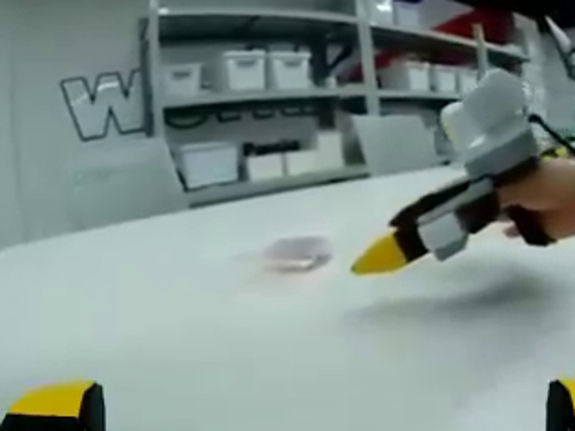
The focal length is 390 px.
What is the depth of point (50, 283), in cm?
40.5
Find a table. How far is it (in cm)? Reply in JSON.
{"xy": [282, 384], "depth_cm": 20.4}
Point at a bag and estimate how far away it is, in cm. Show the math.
Pixel: (298, 254)
Endpoints: (263, 253), (331, 253)
Apparent size = 331 - 263 = 68 px
True size ≈ 8.8 cm
Distance from the camera = focal length · true size / apparent size = 390 · 8.8 / 68 = 50.5 cm
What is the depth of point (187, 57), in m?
2.062
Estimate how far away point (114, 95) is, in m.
1.874
